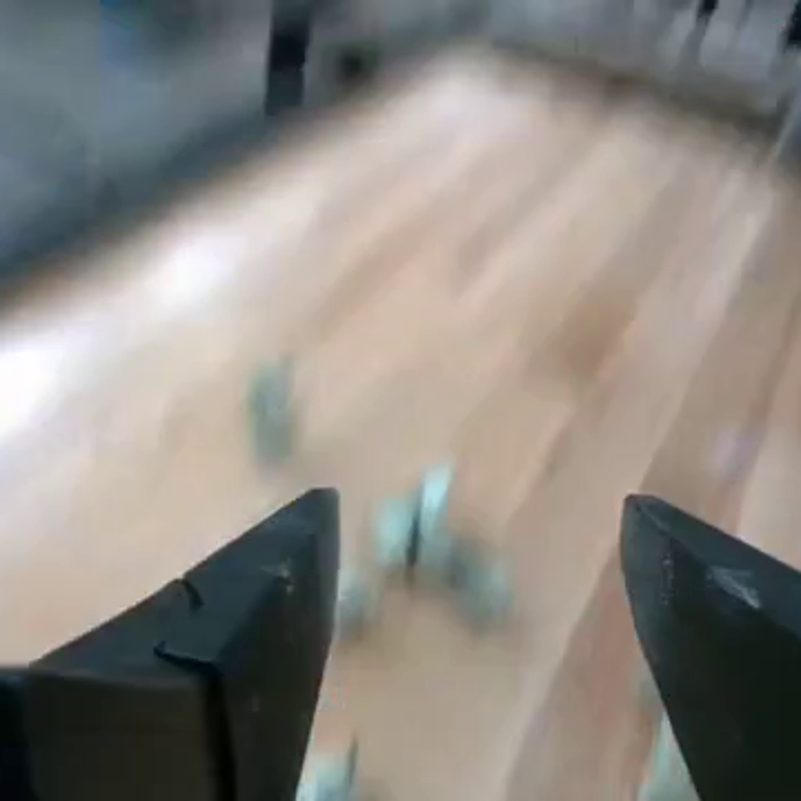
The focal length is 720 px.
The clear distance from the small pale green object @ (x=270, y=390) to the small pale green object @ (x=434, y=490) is 5.9 centimeters.
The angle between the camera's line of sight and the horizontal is 46°.
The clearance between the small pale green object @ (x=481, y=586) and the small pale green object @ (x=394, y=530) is 1.4 centimeters.
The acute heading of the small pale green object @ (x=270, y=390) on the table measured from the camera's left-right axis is 84°.
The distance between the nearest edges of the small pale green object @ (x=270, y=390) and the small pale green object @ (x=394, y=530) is 4.9 centimeters.
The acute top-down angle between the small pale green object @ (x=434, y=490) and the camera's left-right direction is 79°.
